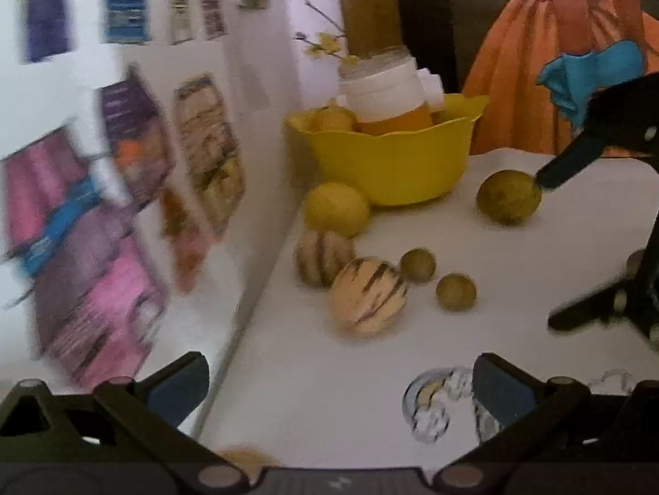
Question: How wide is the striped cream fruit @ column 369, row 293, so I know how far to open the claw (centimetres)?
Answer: Around 4.7 cm across.

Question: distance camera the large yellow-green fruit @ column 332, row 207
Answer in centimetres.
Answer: It's about 38.2 cm away.

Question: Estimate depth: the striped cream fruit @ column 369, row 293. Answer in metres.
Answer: Roughly 0.264 m.

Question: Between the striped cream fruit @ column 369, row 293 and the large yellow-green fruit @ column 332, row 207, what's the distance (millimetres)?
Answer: Close to 138 mm.

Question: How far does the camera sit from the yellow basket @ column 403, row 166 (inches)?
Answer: Estimated at 15.2 in.

